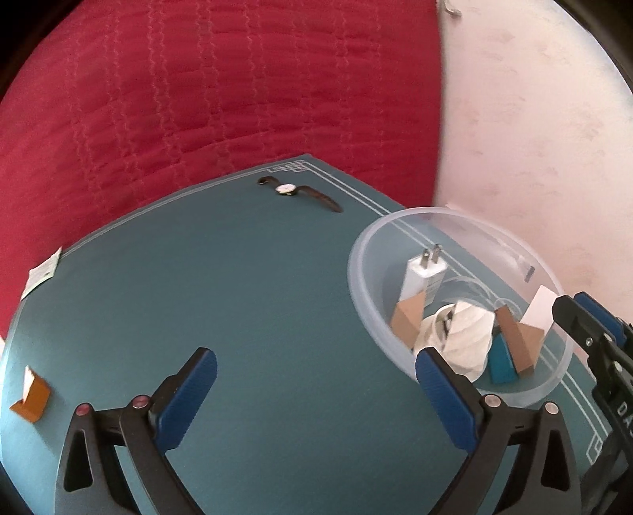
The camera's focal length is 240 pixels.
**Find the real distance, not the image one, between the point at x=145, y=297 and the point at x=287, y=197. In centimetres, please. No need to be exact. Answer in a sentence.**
That's roughly 24 cm.

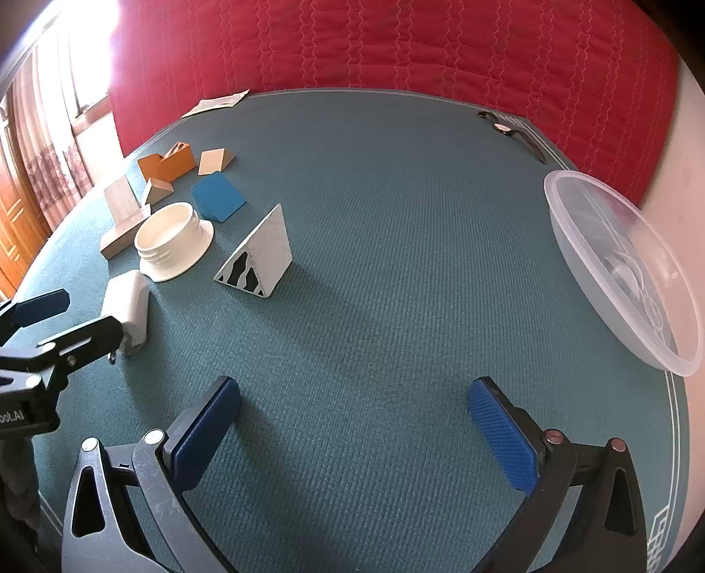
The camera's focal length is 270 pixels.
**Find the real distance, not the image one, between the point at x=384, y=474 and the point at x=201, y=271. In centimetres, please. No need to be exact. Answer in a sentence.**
That's roughly 15 cm.

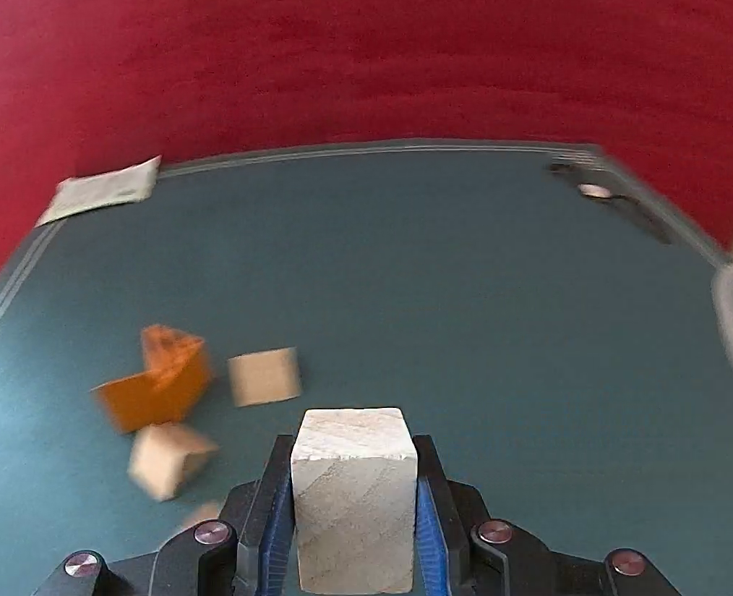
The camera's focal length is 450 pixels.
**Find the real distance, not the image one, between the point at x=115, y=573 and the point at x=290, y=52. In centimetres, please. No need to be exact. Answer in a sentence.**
That's roughly 55 cm.

